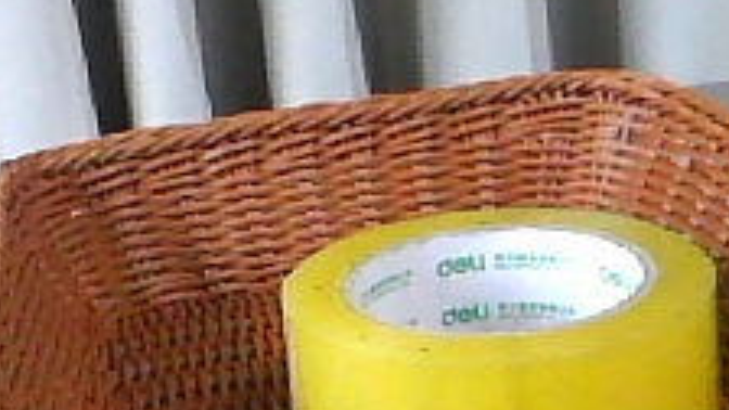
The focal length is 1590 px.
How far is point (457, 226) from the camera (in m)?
0.45
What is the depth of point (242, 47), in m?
0.81
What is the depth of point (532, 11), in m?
0.78
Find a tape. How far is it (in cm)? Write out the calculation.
Position in the image: (538, 340)
Edges: (293, 388), (716, 371)
Size in the image = sqrt((716 - 293)^2 + (388 - 371)^2) = 423 px
True size ≈ 10.3 cm
Distance = focal length * true size / size in the image = 1590 * 10.3 / 423 = 38.7 cm
